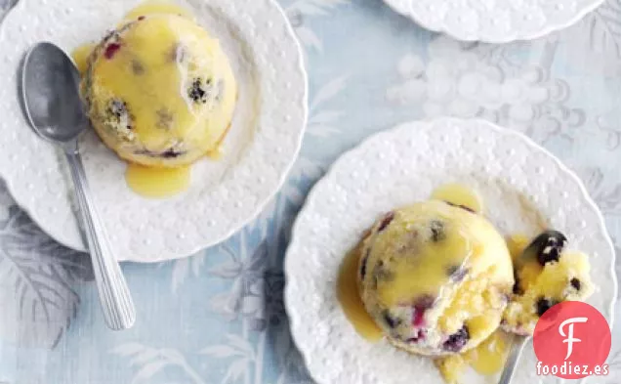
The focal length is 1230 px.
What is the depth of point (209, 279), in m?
0.760
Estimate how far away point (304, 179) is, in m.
0.771
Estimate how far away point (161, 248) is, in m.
0.737
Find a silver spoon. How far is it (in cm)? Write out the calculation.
Location: (64, 132)
Edge pixels: (37, 44), (123, 327)
Span in the image = sqrt((123 - 37)^2 + (327 - 44)^2) = 296 px
True span: about 17.6 cm
Distance from the camera = focal length * true span / span in the image = 1230 * 17.6 / 296 = 73.1 cm
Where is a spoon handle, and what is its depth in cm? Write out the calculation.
Location: (102, 254)
Edge pixels: (68, 149), (125, 328)
Span in the image = sqrt((125 - 68)^2 + (328 - 149)^2) = 188 px
True span: about 11.2 cm
Distance from the camera = focal length * true span / span in the image = 1230 * 11.2 / 188 = 73.3 cm
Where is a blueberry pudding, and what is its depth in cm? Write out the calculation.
Location: (435, 278)
Edge pixels: (377, 222), (492, 331)
Span in the image = sqrt((492 - 377)^2 + (331 - 222)^2) = 158 px
True span: about 9.3 cm
Distance from the camera = focal length * true span / span in the image = 1230 * 9.3 / 158 = 72.4 cm
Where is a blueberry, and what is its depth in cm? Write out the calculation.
Location: (548, 246)
Edge pixels: (524, 251), (564, 236)
Span in the image = sqrt((564 - 524)^2 + (251 - 236)^2) = 43 px
True span: about 2.6 cm
Distance from the camera = focal length * true span / span in the image = 1230 * 2.6 / 43 = 74.4 cm
